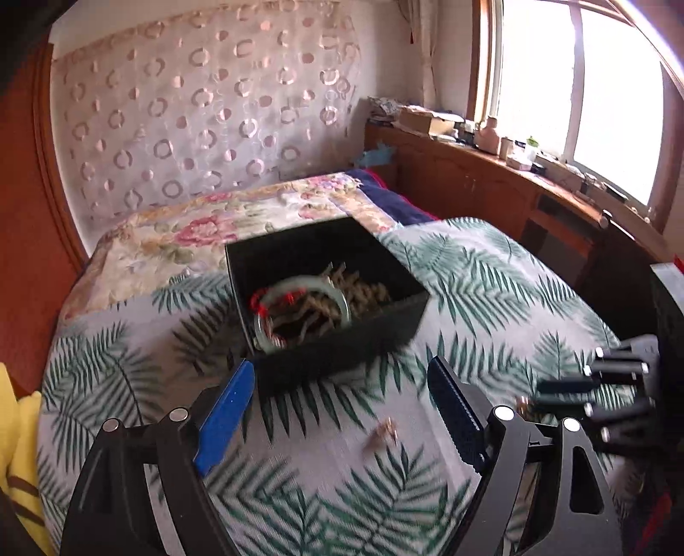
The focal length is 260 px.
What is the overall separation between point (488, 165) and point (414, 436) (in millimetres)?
1402

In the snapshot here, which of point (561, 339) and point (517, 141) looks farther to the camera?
point (517, 141)

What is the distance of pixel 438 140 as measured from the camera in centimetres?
136.0

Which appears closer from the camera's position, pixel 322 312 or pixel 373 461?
pixel 373 461

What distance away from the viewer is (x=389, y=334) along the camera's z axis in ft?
0.606

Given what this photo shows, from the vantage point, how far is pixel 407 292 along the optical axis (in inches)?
7.76

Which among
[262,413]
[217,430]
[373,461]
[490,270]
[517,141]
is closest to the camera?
[217,430]

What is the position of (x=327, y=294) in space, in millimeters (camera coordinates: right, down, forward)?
(-11, 3, 204)

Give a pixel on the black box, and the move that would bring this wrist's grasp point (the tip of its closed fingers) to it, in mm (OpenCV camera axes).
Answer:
(398, 317), offset (38, -17, 43)

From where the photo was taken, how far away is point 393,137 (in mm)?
1659

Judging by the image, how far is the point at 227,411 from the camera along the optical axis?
0.260ft

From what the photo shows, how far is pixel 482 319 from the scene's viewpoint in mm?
234

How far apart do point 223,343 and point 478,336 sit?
228mm

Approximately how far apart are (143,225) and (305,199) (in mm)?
770

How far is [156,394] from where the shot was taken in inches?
6.34

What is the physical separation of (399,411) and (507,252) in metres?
0.297

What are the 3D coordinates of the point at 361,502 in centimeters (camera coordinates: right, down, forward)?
(1.2, 12.8, 12.1)

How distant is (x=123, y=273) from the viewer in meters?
0.660
